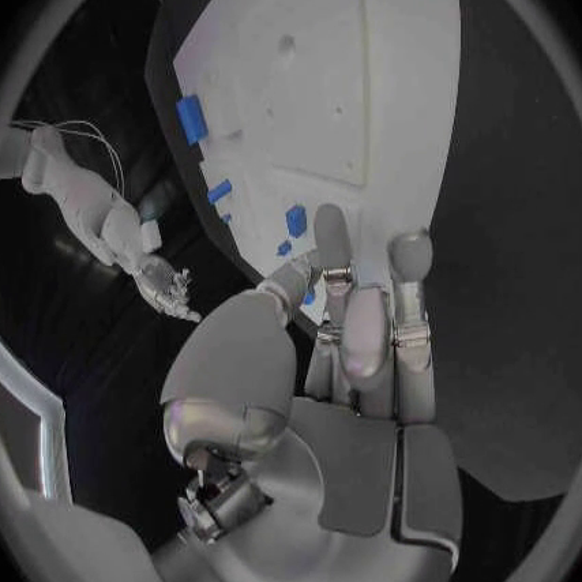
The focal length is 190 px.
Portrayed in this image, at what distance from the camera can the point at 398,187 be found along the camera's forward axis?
11.0 centimetres

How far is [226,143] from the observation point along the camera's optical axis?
0.734 ft

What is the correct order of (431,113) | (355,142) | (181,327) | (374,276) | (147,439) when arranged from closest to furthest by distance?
(431,113)
(355,142)
(374,276)
(147,439)
(181,327)

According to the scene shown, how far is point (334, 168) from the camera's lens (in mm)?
132

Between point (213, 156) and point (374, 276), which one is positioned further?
point (213, 156)

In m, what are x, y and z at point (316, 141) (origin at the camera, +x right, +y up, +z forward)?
(0.019, 0.094, 0.129)

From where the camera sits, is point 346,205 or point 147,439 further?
point 147,439

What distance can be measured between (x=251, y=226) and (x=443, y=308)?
272mm

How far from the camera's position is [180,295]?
1.183 feet

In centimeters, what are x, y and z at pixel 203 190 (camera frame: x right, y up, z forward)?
(-21.3, 19.6, 40.7)

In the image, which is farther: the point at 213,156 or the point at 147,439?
the point at 147,439

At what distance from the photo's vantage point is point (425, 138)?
7.9 cm

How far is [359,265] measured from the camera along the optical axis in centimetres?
18.0

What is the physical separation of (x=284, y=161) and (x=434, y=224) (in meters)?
0.136

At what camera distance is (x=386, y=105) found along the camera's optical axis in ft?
0.278

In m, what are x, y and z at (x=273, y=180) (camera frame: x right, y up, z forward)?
(-0.020, 0.099, 0.197)

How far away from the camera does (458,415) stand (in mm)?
177

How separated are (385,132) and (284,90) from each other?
84 mm

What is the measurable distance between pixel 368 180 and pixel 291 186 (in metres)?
0.083

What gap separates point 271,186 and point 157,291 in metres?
0.293

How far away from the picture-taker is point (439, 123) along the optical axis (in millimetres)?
68

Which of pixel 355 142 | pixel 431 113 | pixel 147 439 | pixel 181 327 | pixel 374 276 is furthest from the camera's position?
pixel 181 327

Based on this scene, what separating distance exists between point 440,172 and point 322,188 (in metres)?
0.097
